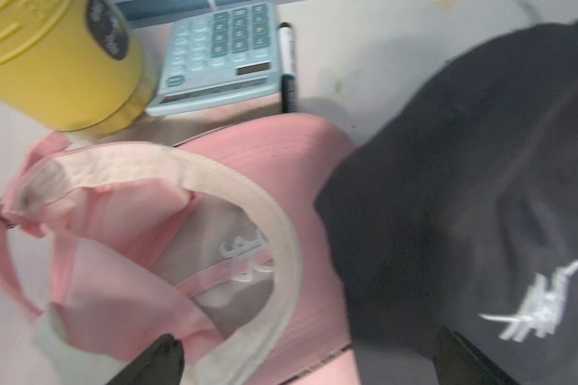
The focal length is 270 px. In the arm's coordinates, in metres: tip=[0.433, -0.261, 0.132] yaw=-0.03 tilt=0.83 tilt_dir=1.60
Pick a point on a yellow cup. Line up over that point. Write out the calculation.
Yellow cup: at (28, 32)
Going straight down, the gripper lands at: (318, 312)
Offset right in the image ≈ -0.175 m
Offset up in the image ≈ 0.159 m
Image right, in the arm's axes = (cos(yaw), sin(yaw)) = (cos(-0.03), sin(-0.03)) = (1.000, -0.030)
Image up, in the arm's axes = (-sin(yaw), cos(yaw)) = (0.030, 1.000)
Move = offset right × image right + offset up × image up = -0.175 × (1.000, -0.030) + 0.159 × (0.030, 1.000) = (-0.170, 0.164) m
New position = tip + move = (0.433, -0.261) + (-0.170, 0.164) = (0.263, -0.097) m
Distance to move = √((-0.170)² + 0.164²) = 0.236 m
Lined up already (within 0.02 m)? 0.236 ≥ 0.02, so no
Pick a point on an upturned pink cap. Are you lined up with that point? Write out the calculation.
Upturned pink cap: at (249, 161)
Going straight down, the gripper lands at: (318, 312)
Offset right in the image ≈ -0.054 m
Offset up in the image ≈ 0.107 m
Image right, in the arm's axes = (cos(yaw), sin(yaw)) = (cos(-0.03), sin(-0.03)) = (1.000, -0.030)
Image up, in the arm's axes = (-sin(yaw), cos(yaw)) = (0.030, 1.000)
Move = offset right × image right + offset up × image up = -0.054 × (1.000, -0.030) + 0.107 × (0.030, 1.000) = (-0.051, 0.109) m
New position = tip + move = (0.433, -0.261) + (-0.051, 0.109) = (0.382, -0.152) m
Distance to move = √((-0.051)² + 0.109²) = 0.120 m
Lined up (within 0.02 m)? 0.120 ≥ 0.02, so no
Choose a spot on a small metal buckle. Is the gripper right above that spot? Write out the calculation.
Small metal buckle: at (0, 214)
Going straight down, the gripper lands at: (318, 312)
Offset right in the image ≈ -0.198 m
Offset up in the image ≈ 0.059 m
Image right, in the arm's axes = (cos(yaw), sin(yaw)) = (cos(-0.03), sin(-0.03)) = (1.000, -0.030)
Image up, in the arm's axes = (-sin(yaw), cos(yaw)) = (0.030, 1.000)
Move = offset right × image right + offset up × image up = -0.198 × (1.000, -0.030) + 0.059 × (0.030, 1.000) = (-0.196, 0.065) m
New position = tip + move = (0.433, -0.261) + (-0.196, 0.065) = (0.237, -0.196) m
Distance to move = √((-0.196)² + 0.065²) = 0.206 m
Lined up (within 0.02 m)? 0.206 ≥ 0.02, so no
